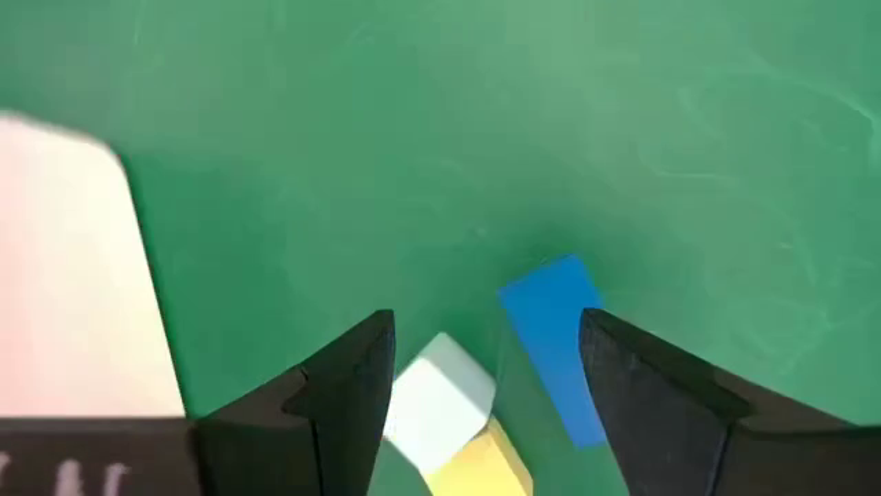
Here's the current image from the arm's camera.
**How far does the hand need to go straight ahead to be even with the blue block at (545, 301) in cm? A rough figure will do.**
3 centimetres

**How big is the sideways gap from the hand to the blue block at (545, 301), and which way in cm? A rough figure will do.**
right 2 centimetres

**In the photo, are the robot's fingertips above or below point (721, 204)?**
below

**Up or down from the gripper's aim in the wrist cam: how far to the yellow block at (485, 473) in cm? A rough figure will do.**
down 7 centimetres

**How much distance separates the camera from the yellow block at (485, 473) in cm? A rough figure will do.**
15 centimetres

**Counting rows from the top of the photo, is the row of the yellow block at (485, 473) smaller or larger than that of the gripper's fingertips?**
larger

